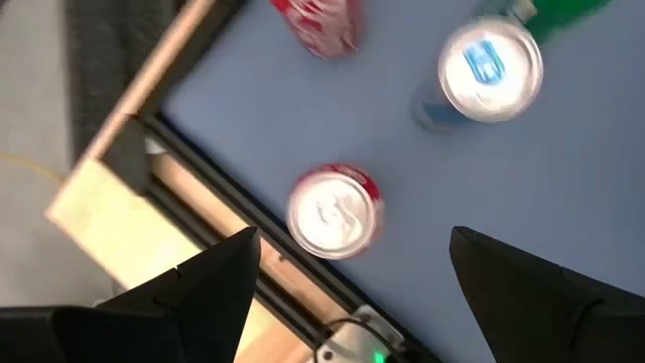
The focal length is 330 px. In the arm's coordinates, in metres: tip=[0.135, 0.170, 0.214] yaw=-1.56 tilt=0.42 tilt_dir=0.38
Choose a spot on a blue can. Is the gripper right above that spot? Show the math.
Blue can: at (484, 74)
Going straight down, the gripper lands at: (367, 220)
Offset right in the picture ≈ 0.067 m
Offset up in the picture ≈ 0.082 m
Picture right, in the arm's axes = (cos(yaw), sin(yaw)) = (cos(-1.56), sin(-1.56)) = (0.011, -1.000)
Picture up, in the arm's axes = (-sin(yaw), cos(yaw)) = (1.000, 0.011)
Move = offset right × picture right + offset up × picture up = 0.067 × (0.011, -1.000) + 0.082 × (1.000, 0.011) = (0.083, -0.066) m
New position = tip + move = (0.135, 0.170) + (0.083, -0.066) = (0.218, 0.104) m
Length of the move = √(0.083² + (-0.066)²) = 0.106 m
Lined up (within 0.02 m)? 0.106 ≥ 0.02, so no
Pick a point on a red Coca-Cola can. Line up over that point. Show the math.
Red Coca-Cola can: at (331, 210)
Going straight down, the gripper lands at: (367, 220)
Offset right in the picture ≈ -0.023 m
Offset up in the picture ≈ 0.006 m
Picture right, in the arm's axes = (cos(yaw), sin(yaw)) = (cos(-1.56), sin(-1.56)) = (0.011, -1.000)
Picture up, in the arm's axes = (-sin(yaw), cos(yaw)) = (1.000, 0.011)
Move = offset right × picture right + offset up × picture up = -0.023 × (0.011, -1.000) + 0.006 × (1.000, 0.011) = (0.006, 0.023) m
New position = tip + move = (0.135, 0.170) + (0.006, 0.023) = (0.141, 0.193) m
Length of the move = √(0.006² + 0.023²) = 0.024 m
Lined up to begin with (within 0.02 m)? 0.024 ≥ 0.02, so no
